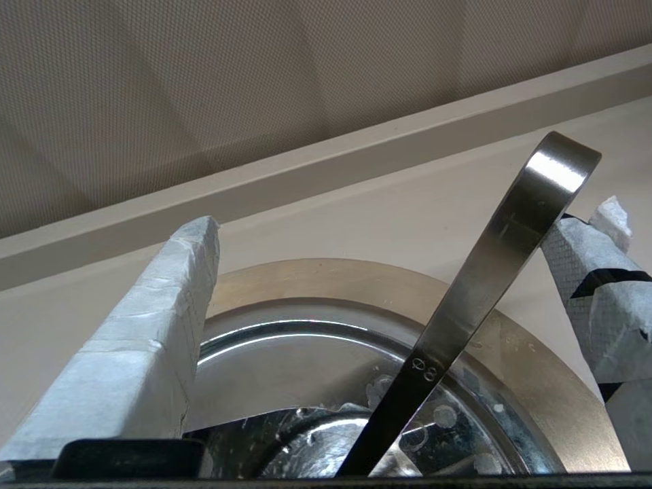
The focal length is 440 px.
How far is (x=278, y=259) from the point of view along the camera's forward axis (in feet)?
0.779

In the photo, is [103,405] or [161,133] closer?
[103,405]

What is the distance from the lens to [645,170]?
0.722 ft

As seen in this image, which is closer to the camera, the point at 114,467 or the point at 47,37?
the point at 114,467

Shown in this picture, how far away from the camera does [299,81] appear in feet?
0.761

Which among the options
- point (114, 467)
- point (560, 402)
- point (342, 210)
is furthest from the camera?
point (342, 210)

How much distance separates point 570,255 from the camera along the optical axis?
10.0 centimetres

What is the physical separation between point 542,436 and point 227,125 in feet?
0.701

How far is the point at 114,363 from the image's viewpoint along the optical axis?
7.8 centimetres

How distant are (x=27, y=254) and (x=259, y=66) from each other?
0.533 ft

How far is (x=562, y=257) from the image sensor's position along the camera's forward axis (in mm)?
103

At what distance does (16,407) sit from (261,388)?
0.428 feet

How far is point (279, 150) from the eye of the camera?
10.50 inches

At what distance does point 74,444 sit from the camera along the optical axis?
0.062 m

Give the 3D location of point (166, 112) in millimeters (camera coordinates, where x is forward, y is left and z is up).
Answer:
(227, 81, 67)

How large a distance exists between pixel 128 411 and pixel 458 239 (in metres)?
0.186

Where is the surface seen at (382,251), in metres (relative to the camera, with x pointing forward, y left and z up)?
(0.228, -0.030, -0.004)

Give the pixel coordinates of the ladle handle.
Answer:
(486, 285)
